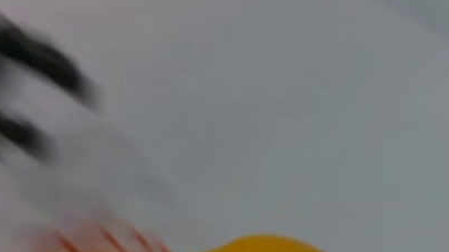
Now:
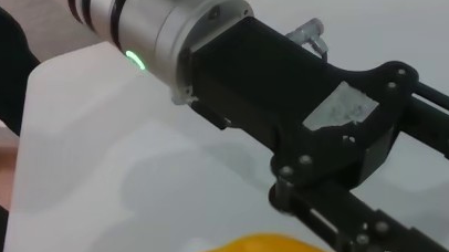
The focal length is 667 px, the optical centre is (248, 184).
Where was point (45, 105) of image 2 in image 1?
out of view
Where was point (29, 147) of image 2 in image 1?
out of view
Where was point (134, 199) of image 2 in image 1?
out of view
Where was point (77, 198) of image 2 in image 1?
out of view
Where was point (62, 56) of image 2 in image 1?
out of view
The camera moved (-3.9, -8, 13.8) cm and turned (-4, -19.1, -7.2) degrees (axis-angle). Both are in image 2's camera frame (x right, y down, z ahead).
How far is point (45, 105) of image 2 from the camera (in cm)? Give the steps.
Same point in image 1: out of view, so can't triangulate
Depth by eye ≈ 62.4 cm
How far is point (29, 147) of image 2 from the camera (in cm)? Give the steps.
Same point in image 1: out of view, so can't triangulate
Depth by eye ≈ 57.9 cm
